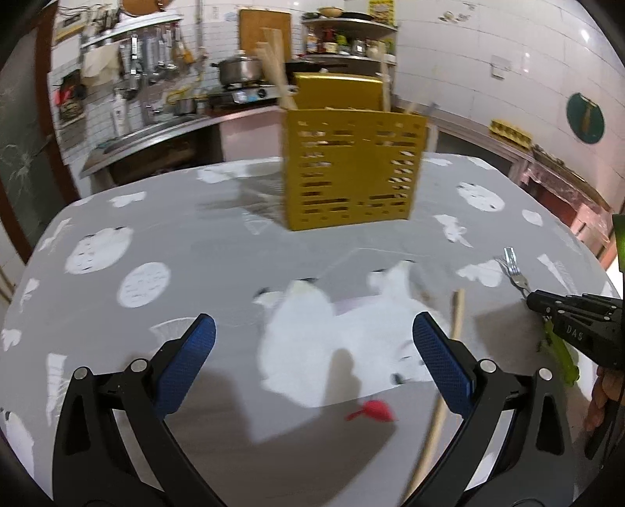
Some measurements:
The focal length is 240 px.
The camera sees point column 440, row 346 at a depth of 8 centimetres.
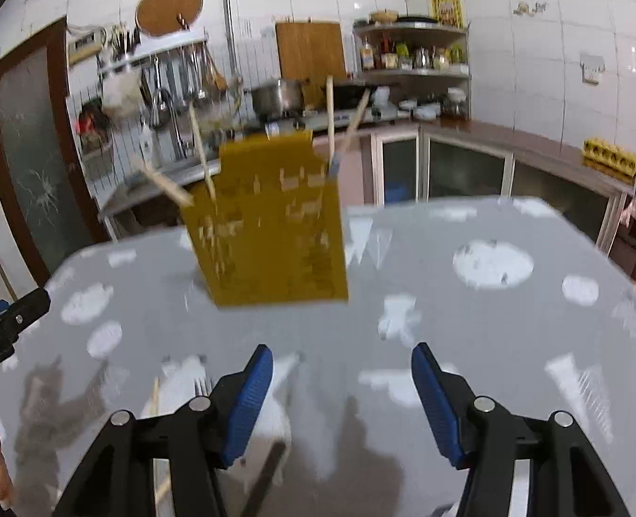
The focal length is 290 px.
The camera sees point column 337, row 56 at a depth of 146 centimetres.
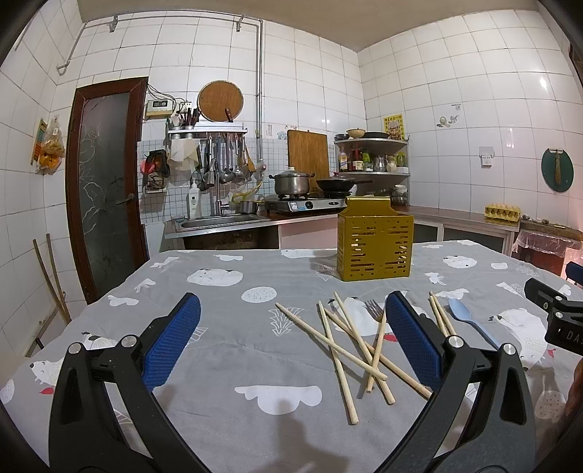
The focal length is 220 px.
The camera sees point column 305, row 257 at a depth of 56 centimetres.
